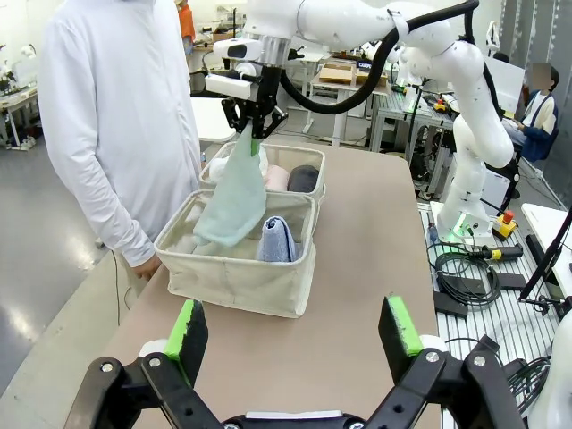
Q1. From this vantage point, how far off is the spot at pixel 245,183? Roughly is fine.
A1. 60 cm, roughly.

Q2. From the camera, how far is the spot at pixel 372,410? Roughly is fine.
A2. Looks like 44 cm.

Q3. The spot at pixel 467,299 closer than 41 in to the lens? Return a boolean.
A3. true

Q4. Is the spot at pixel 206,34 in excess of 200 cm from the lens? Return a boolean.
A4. true

